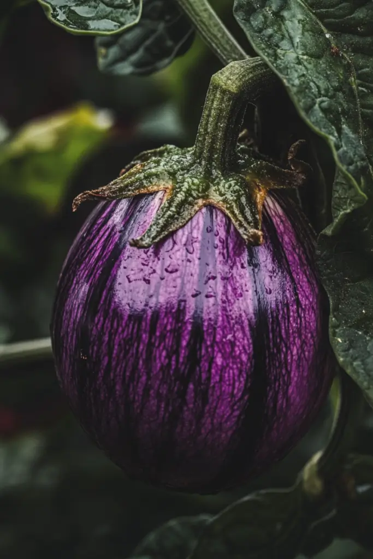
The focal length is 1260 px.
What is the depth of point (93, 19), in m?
0.47
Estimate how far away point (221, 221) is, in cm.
46.5
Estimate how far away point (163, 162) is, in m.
0.48
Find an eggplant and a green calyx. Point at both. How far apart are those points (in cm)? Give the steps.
Eggplant: at (191, 341), depth ≈ 45.6 cm
Green calyx: at (208, 164), depth ≈ 47.9 cm
Gap across the image ≈ 6.6 cm
Depth gap = 47.9 - 45.6 = 2.3 cm
Total distance = √(gap across the image² + depth gap²) = √(6.6² + 2.3²) = 7.0 cm
